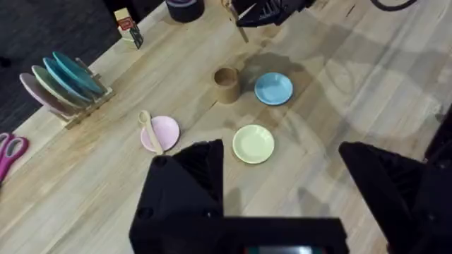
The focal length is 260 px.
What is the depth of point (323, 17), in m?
0.621
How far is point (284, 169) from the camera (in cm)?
47.9
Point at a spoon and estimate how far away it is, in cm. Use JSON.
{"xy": [145, 116], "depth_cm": 55.3}
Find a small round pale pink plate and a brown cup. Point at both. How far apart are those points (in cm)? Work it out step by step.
Small round pale pink plate: at (165, 126), depth ≈ 53.2 cm
Brown cup: at (224, 77), depth ≈ 53.0 cm
Offset in the image plane ≈ 15.9 cm
Depth offset = 53.2 - 53.0 = 0.2 cm
Straight-line distance = √(offset in the image plane² + depth offset²) = √(15.9² + 0.2²) = 15.9 cm
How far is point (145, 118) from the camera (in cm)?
55.2
